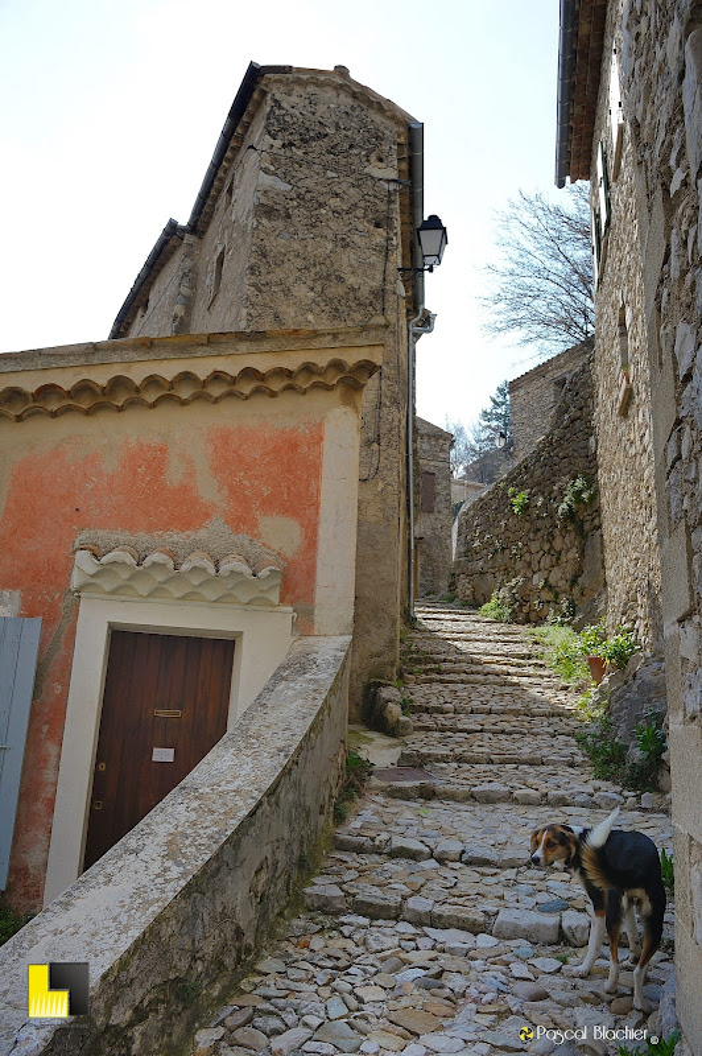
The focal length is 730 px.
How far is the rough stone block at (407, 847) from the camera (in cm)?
426.6
